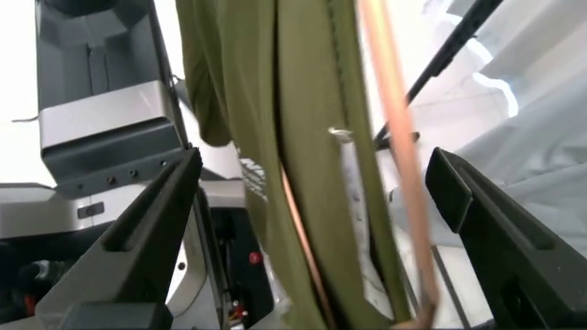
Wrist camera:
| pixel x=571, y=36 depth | 1.079m |
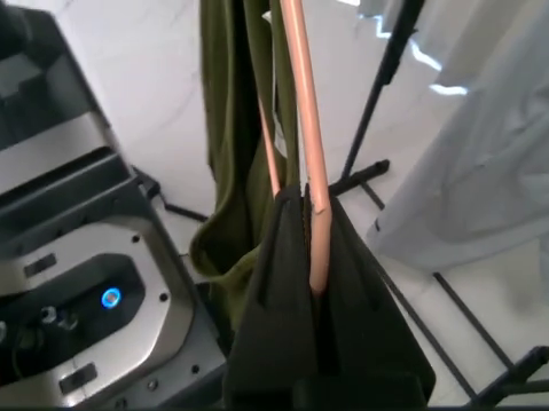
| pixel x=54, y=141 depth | 0.360m |
